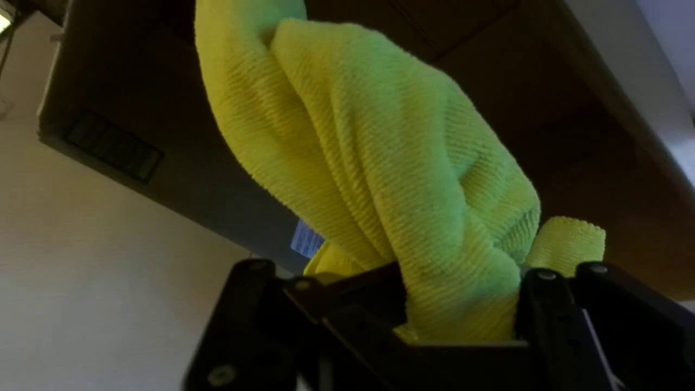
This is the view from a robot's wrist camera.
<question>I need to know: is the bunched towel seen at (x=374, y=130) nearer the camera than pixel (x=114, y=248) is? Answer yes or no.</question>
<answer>yes</answer>
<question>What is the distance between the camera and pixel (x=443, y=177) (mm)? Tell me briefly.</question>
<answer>124 mm, roughly.</answer>
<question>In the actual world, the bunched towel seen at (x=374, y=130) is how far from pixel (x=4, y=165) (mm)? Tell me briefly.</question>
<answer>718 mm or so.</answer>
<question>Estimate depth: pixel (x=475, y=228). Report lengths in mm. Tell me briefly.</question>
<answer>Approximately 127 mm.</answer>
